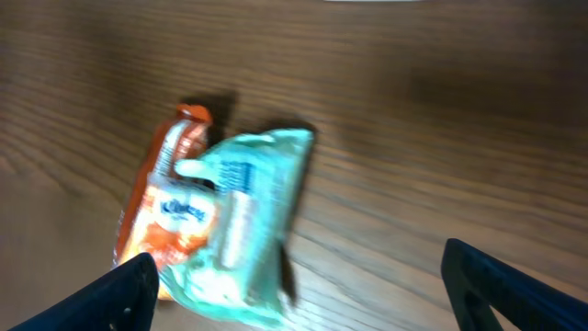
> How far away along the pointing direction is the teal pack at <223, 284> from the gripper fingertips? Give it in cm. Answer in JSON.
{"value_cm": 4.8}
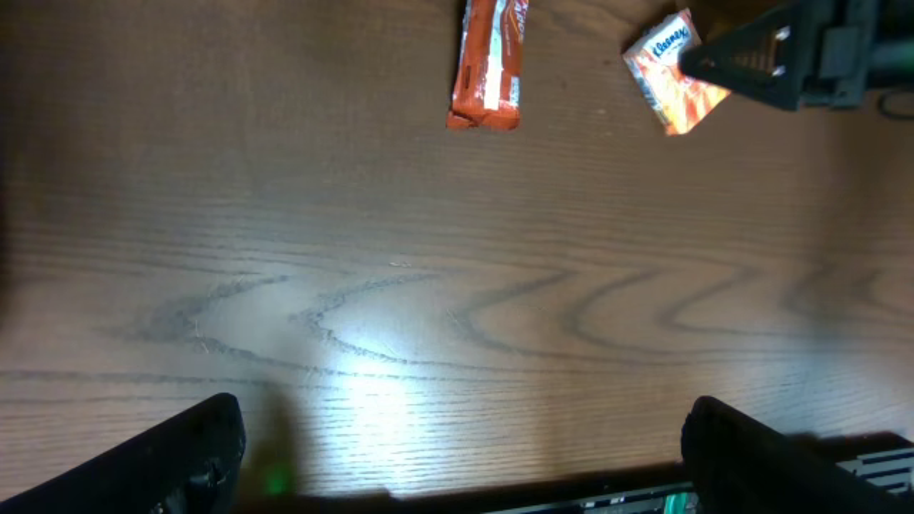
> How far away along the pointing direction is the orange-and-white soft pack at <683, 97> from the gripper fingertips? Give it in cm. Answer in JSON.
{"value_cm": 29.5}
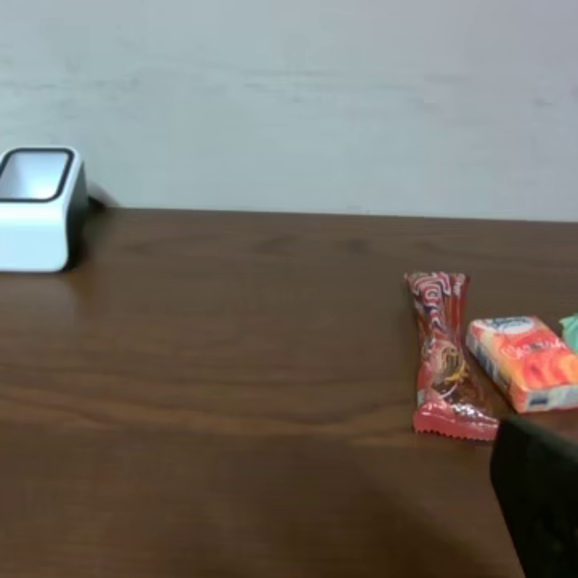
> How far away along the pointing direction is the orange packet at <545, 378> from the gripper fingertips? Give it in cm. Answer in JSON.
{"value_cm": 20.2}
